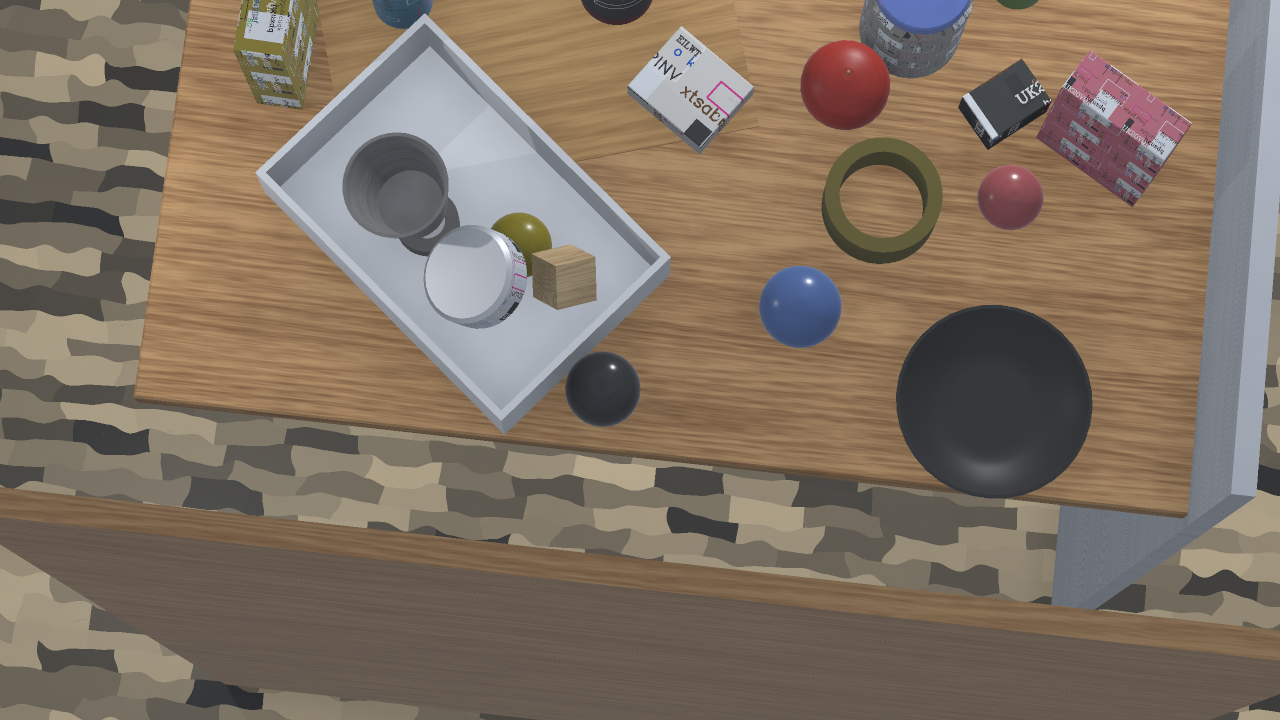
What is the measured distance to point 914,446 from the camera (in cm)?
272.8

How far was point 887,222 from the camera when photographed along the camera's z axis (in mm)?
2795

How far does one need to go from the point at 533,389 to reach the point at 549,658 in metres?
0.252

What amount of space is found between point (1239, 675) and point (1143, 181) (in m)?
0.587

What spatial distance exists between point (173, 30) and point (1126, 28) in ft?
4.473

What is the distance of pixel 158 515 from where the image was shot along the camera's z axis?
214.9cm

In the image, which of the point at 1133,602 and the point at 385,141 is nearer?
the point at 385,141

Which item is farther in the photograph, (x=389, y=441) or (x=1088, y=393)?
(x=389, y=441)

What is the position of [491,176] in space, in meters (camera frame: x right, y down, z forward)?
(-0.130, -0.160, 2.796)

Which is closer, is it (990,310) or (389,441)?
(990,310)

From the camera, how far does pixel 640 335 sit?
109.32 inches

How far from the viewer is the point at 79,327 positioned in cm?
370.8

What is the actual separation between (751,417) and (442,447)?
0.977 metres

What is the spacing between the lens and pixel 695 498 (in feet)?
12.059

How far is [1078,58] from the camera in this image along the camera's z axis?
2822 mm

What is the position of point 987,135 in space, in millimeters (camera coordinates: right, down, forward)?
(301, -194, 2776)

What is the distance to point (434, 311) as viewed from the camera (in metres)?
2.775
